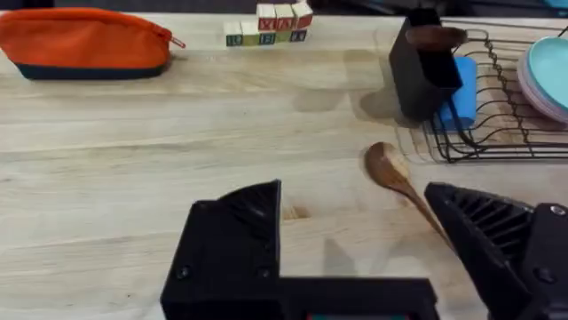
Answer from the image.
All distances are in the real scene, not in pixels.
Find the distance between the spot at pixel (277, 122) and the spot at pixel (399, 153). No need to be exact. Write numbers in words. Twenty-one centimetres
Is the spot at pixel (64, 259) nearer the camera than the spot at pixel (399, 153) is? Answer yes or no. Yes
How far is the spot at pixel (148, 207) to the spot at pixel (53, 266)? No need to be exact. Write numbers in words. Thirteen centimetres
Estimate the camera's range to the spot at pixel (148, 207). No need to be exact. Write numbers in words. Forty-six centimetres
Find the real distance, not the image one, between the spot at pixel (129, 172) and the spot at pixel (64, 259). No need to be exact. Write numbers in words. Fourteen centimetres
